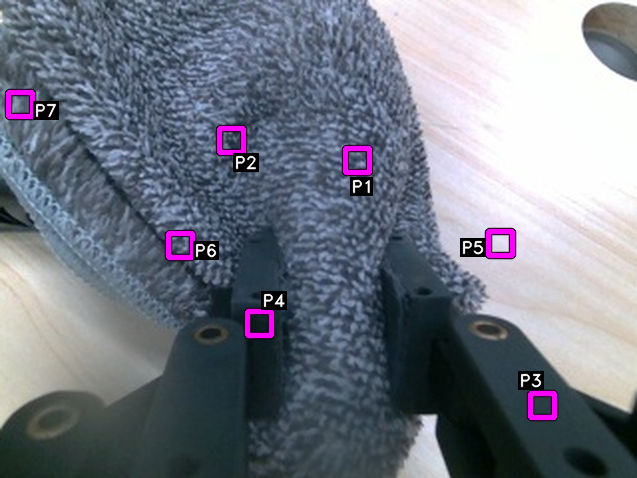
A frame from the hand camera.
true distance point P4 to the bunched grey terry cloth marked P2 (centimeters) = 4.7
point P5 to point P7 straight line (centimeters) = 15.3
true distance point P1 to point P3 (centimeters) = 5.8
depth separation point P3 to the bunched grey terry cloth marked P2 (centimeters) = 4.4
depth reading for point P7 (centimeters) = 7.8
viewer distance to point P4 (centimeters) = 7.0
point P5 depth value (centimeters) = 16.4
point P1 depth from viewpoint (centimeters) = 9.5
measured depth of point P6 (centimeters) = 8.3
